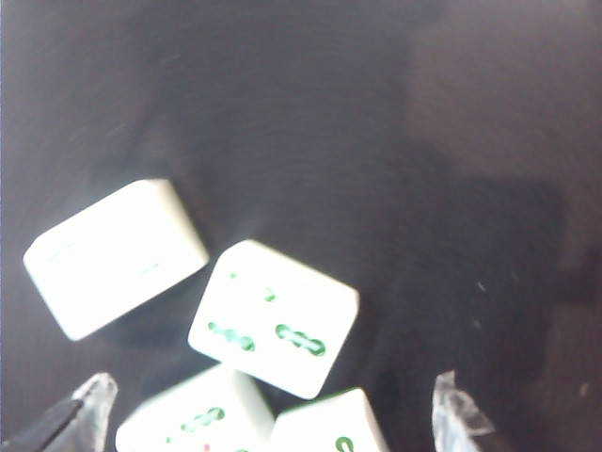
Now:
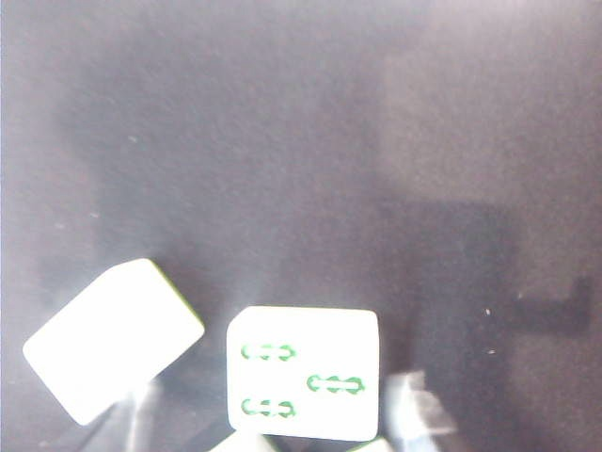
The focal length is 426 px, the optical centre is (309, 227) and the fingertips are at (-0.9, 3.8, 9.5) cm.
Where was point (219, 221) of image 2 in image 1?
[241, 156]
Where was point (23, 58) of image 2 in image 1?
out of view
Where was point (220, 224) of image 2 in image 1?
[241, 159]
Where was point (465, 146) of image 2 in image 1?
[505, 121]
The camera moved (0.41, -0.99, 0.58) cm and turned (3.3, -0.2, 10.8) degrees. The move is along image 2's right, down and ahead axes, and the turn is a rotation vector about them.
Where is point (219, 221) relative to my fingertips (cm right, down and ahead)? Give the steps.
Same point in image 1: (241, 156)
Lens distortion: small
Without the rotation = (241, 156) rotated by (-3.3, 0.2, -10.8) degrees = (233, 195)
Disparity in y = 195 - 221 = -26 px
Pixels from centre = 195 - 227 = -32 px
Depth = (focal length · move down - pixels from centre · move ahead) / disparity = (426 · (-0.99) - (-32) · 0.58) / (-26) = (-421.74 - (-18.56)) / (-26) = -403.18 / (-26) = 15.5 cm
Right of the camera = (x - centre x) · depth / focal length = (219 - 309) · 15.5 / 426 = -3.3 cm
Down from the camera = (y - centre y) · depth / focal length = (221 - 227) · 15.5 / 426 = -0.2 cm
From the fingertips = (right, down, depth) - fingertips = (-3.3, -0.2, 15.5) - (-0.9, 3.8, 9.5) = (-2.4, -4.0, 6.0) cm
Between the fingers? no
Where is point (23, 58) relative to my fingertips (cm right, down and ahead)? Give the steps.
Same point in image 1: out of view, so can't triangulate
Depth ≈ 15.2 cm
Right of the camera = (x - centre x) · depth / focal length = (23 - 309) · 15.2 / 426 = -10.2 cm
Down from the camera = (y - centre y) · depth / focal length = (58 - 227) · 15.2 / 426 = -6.0 cm
From the fingertips = (right, down, depth) - fingertips = (-10.2, -6.0, 15.2) - (-0.9, 3.8, 9.5) = (-9.3, -9.8, 5.7) cm
Between the fingers? no
